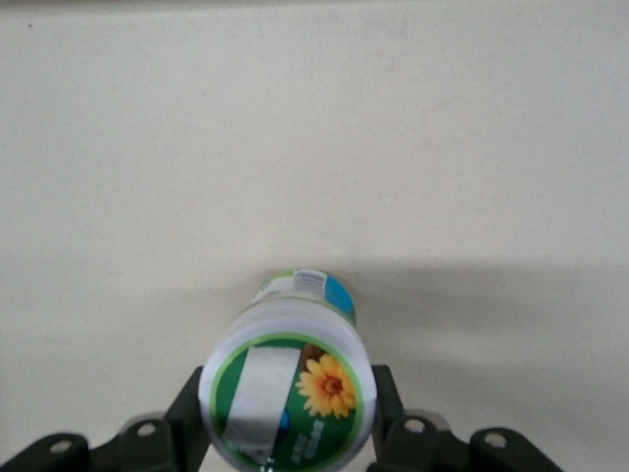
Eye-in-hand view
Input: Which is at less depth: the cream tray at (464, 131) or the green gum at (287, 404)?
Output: The green gum
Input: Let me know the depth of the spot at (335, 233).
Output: Approx. 21.1 cm
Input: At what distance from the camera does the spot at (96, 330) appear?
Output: Approx. 22.5 cm
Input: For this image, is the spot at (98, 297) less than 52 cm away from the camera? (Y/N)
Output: Y
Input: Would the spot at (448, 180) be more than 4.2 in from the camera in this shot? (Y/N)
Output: Y
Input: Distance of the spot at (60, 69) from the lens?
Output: Approx. 21.0 cm
